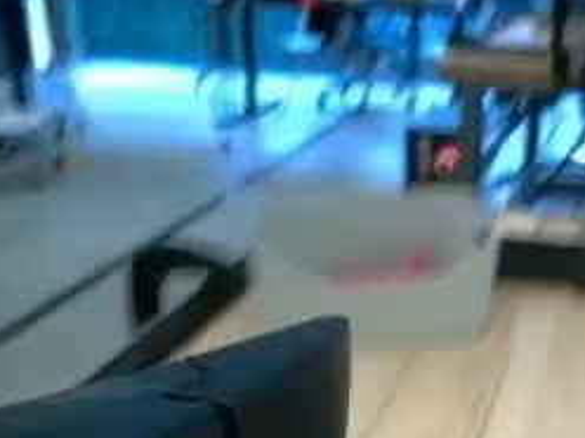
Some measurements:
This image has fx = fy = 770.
Need to know the nearer one: the point at column 201, row 201 or the point at column 489, row 88. Reply in plain English. The point at column 489, row 88, by the look of it.
From the camera's point of view, is the point at column 428, row 36 or the point at column 319, row 123 farther away? Tell me briefly. The point at column 319, row 123, I'd say.
Find the distance between the point at column 550, row 352 and the camera. (Unit: m) Tell me briefly. About 0.56 m.
Depth reading at the point at column 79, row 29? (Unit: m) Tell me briefly. Maybe 5.05 m.
